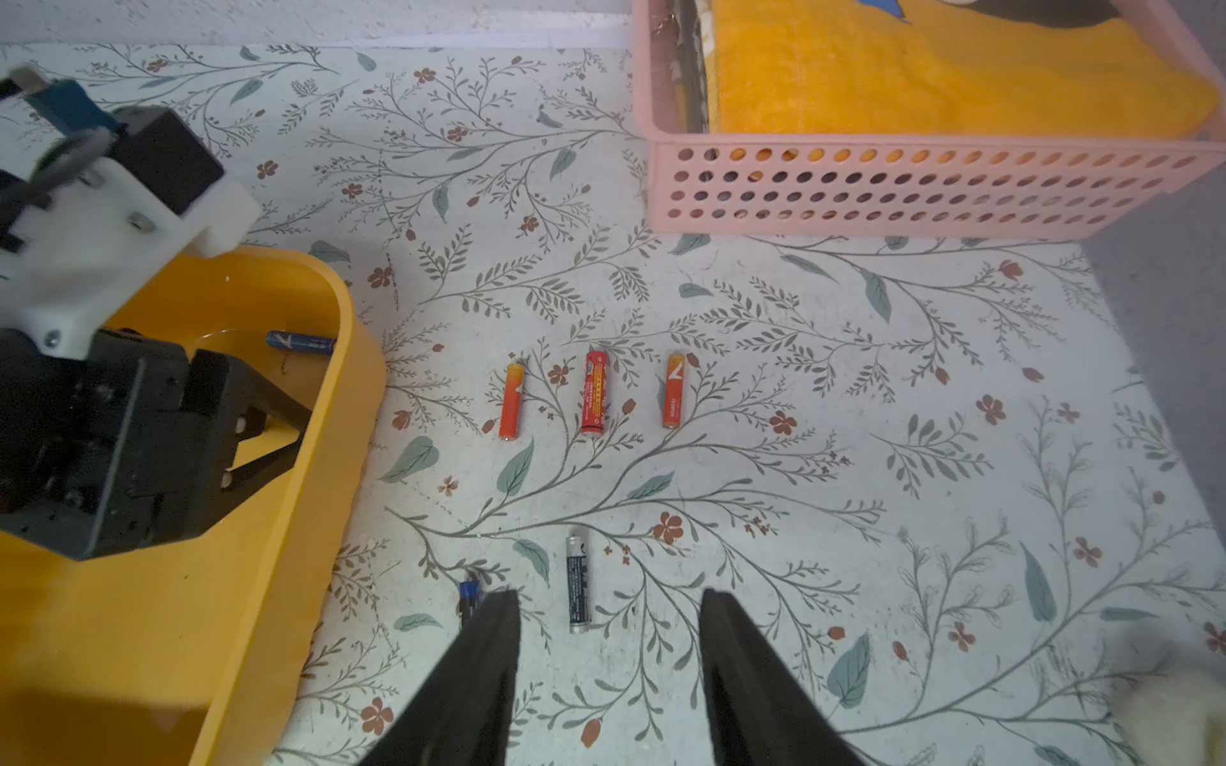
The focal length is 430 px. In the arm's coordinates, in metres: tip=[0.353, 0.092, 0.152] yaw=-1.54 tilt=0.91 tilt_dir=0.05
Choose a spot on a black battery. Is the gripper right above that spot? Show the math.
Black battery: at (579, 584)
Spot straight below the gripper: (614, 605)
Gap right in the image ~ -0.019 m
Gap up in the image ~ 0.009 m
Image right, in the arm's axes = (cos(yaw), sin(yaw)) = (cos(-1.54), sin(-1.54)) = (0.031, -1.000)
Image up, in the arm's axes = (-sin(yaw), cos(yaw)) = (1.000, 0.031)
Move = gap right * image right + gap up * image up = -0.019 * (0.031, -1.000) + 0.009 * (1.000, 0.031) = (0.008, 0.019) m
Target = tip + move = (0.353, 0.092) + (0.008, 0.019) = (0.361, 0.111) m
Distance to move = sqrt(0.008**2 + 0.019**2) = 0.021 m
Lined up (within 0.02 m)? 0.021 >= 0.02, so no
